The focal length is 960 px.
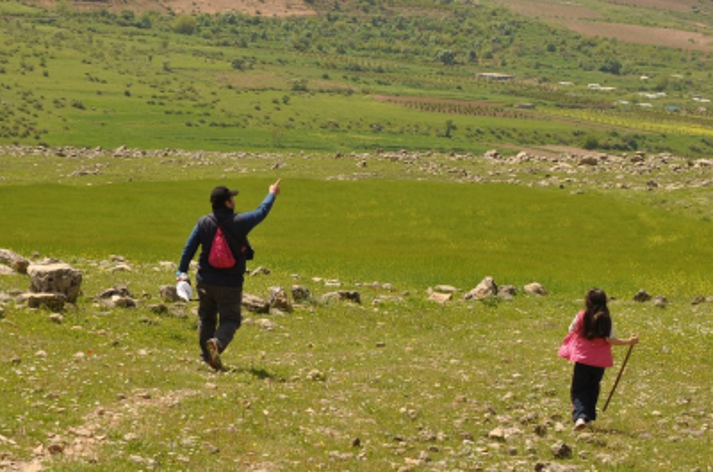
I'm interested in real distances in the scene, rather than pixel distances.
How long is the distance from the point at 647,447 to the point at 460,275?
23.4 meters

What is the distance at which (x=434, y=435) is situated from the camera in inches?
720

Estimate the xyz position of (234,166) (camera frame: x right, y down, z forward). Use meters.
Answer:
(-9.99, -5.71, 79.30)

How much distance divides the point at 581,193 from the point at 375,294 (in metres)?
33.1

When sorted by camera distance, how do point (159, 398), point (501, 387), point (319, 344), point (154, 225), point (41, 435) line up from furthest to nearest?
point (154, 225), point (319, 344), point (501, 387), point (159, 398), point (41, 435)

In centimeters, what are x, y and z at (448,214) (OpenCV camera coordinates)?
(550, -127, 5708)

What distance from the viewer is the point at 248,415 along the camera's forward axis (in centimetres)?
1791

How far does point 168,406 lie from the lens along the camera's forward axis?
59.3ft

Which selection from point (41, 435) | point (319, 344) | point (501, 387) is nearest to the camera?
point (41, 435)

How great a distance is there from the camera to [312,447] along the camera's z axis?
1664 centimetres

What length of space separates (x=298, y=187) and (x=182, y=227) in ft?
48.9

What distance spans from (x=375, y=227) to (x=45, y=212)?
18068mm

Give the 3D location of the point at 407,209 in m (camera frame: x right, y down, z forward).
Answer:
(3.12, -1.63, 58.54)

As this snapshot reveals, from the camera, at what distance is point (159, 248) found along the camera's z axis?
4348cm

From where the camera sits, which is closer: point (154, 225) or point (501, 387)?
point (501, 387)

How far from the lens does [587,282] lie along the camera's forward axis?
4101 centimetres

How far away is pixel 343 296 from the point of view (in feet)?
111

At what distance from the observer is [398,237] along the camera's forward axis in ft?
168

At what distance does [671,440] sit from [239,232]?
10018 millimetres

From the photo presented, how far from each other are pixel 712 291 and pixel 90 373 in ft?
93.3

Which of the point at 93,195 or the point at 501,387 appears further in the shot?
the point at 93,195

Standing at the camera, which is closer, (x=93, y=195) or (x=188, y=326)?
(x=188, y=326)

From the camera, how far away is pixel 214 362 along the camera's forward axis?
69.3ft
